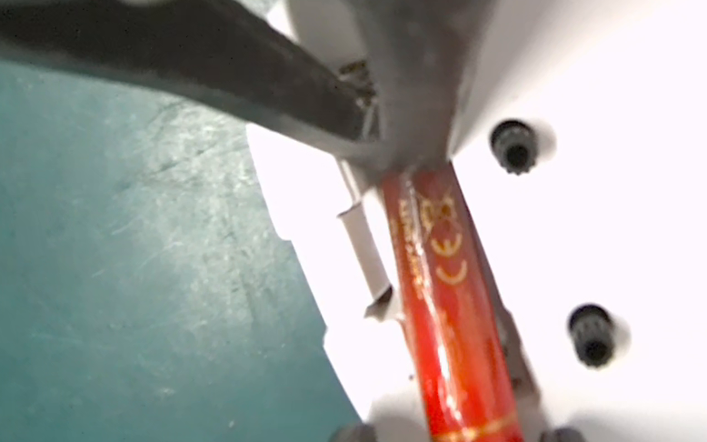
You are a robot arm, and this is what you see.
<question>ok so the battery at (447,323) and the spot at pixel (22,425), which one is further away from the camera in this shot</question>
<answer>spot at pixel (22,425)</answer>
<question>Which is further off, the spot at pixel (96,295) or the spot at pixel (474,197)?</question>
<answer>spot at pixel (96,295)</answer>
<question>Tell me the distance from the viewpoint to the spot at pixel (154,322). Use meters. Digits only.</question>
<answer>0.161</answer>
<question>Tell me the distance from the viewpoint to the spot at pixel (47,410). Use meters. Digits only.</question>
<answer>0.173</answer>
